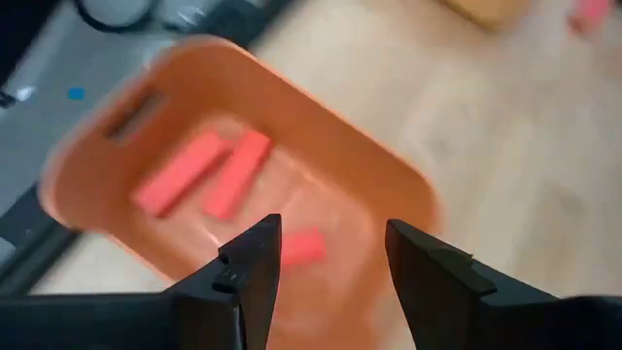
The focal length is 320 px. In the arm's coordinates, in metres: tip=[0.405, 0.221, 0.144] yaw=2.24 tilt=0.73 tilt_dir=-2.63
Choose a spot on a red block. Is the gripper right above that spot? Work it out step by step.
Red block: at (156, 195)
Going straight down, the gripper lands at: (301, 269)
Error right in the picture ≈ -0.111 m
Error up in the picture ≈ 0.050 m
Picture right, in the arm's axes = (cos(yaw), sin(yaw)) = (cos(2.24), sin(2.24)) = (-0.620, 0.784)
Picture up, in the arm's axes = (-sin(yaw), cos(yaw)) = (-0.784, -0.620)
Move = error right × picture right + error up × picture up = -0.111 × (-0.620, 0.784) + 0.050 × (-0.784, -0.620) = (0.030, -0.118) m
Goal = tip + move = (0.405, 0.221) + (0.030, -0.118) = (0.435, 0.103) m
Distance to move = √(0.030² + (-0.118)²) = 0.122 m
Lined up (within 0.02 m)? 0.122 ≥ 0.02, so no
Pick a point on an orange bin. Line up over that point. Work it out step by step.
Orange bin: at (337, 185)
Going straight down, the gripper lands at: (301, 269)
Error right in the picture ≈ 0.028 m
Error up in the picture ≈ 0.068 m
Picture right, in the arm's axes = (cos(yaw), sin(yaw)) = (cos(2.24), sin(2.24)) = (-0.620, 0.784)
Picture up, in the arm's axes = (-sin(yaw), cos(yaw)) = (-0.784, -0.620)
Move = error right × picture right + error up × picture up = 0.028 × (-0.620, 0.784) + 0.068 × (-0.784, -0.620) = (-0.071, -0.020) m
Goal = tip + move = (0.405, 0.221) + (-0.071, -0.020) = (0.334, 0.201) m
Distance to move = √((-0.071)² + (-0.020)²) = 0.074 m
Lined up to begin with (within 0.02 m)? 0.074 ≥ 0.02, so no
